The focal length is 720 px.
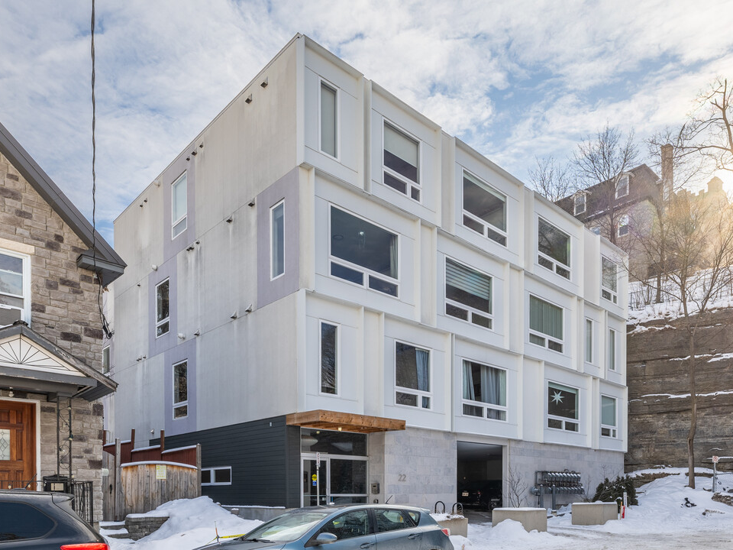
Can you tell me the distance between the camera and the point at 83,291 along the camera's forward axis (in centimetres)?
1556

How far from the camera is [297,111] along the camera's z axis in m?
18.2

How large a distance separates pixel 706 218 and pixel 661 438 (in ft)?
50.2

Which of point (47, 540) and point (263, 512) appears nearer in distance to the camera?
point (47, 540)

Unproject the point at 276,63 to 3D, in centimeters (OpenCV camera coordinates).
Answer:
(-242, -570, 1942)

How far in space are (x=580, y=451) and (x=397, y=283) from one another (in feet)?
40.7

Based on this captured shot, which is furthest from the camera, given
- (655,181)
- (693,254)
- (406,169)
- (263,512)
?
(655,181)

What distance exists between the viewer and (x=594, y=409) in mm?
29049

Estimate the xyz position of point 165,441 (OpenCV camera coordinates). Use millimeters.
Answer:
(-6377, 5267, 22915)

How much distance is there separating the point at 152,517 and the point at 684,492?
19.8m

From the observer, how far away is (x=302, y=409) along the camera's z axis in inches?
674

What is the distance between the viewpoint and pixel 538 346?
1027 inches

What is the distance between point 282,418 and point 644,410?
20928mm

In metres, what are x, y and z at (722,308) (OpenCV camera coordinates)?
(16.38, 1.53, 32.64)

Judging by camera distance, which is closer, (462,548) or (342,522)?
(342,522)

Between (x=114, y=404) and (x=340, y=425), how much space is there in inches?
490

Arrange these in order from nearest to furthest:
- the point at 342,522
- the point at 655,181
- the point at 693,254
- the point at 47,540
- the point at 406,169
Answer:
1. the point at 47,540
2. the point at 342,522
3. the point at 406,169
4. the point at 693,254
5. the point at 655,181

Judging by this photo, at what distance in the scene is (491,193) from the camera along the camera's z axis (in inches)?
973

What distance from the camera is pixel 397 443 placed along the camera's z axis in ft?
63.9

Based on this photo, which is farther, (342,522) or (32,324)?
(32,324)

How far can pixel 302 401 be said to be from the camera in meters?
17.2

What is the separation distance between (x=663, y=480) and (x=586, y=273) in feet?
29.9

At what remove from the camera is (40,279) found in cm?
1487
